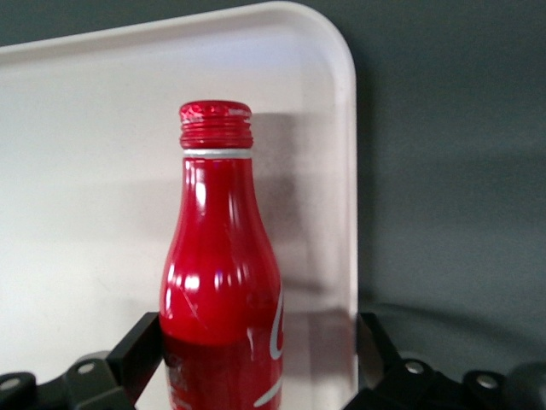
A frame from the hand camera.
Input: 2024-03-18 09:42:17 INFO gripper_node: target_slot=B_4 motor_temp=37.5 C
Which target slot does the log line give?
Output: B_4
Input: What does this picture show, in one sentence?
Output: It shows a glossy red bottle on a white tray, with black gripper fingers on either side of it and a dark grey surface beyond.
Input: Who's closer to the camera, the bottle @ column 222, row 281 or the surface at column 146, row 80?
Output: The bottle @ column 222, row 281.
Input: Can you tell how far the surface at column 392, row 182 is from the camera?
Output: 148 mm.
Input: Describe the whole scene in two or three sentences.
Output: A shiny red bottle with a red cap and white script-like markings lies on or stands against a white tray with a rounded corner. The tray rests on a dark grey surface. Two black gripper fingers with visible screws reach in from the bottom, one on either side of the bottle.
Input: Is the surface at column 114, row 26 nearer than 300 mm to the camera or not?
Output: Yep.
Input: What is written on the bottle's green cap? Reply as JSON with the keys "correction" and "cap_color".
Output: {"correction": "The cap is not green; it is red, and no writing can be read on it.", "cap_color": "red"}
